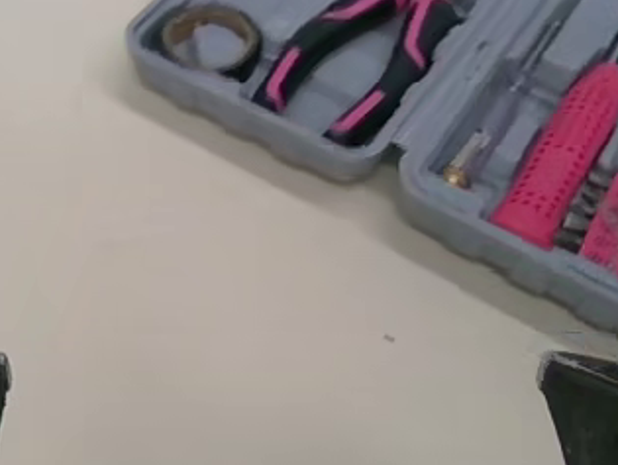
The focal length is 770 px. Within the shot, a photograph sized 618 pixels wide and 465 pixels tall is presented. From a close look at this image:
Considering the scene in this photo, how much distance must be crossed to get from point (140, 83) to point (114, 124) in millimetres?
25

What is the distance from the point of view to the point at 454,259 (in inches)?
11.51

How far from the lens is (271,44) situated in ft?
1.092

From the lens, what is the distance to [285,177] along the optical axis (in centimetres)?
30.6

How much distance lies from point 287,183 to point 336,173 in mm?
19

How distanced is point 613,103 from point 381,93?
0.092m

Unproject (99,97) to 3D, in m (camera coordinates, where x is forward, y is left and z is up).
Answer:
(0.320, 0.088, 0.056)

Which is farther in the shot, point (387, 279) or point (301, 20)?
point (301, 20)

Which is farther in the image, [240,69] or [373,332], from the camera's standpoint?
[240,69]

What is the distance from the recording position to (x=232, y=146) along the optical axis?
1.022ft

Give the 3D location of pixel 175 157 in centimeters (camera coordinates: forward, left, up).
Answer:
(30.5, 5.3, 2.9)

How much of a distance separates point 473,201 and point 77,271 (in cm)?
14.5

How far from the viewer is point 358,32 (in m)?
0.341

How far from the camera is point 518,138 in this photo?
316 millimetres

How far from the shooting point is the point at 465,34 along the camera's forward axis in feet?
1.114

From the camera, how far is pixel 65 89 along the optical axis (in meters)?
0.322

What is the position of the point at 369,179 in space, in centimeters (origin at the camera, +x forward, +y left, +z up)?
(30.9, -2.3, 2.0)

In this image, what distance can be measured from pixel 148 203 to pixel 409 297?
0.103 meters

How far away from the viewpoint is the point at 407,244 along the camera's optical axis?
294mm

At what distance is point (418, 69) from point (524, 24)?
0.053m
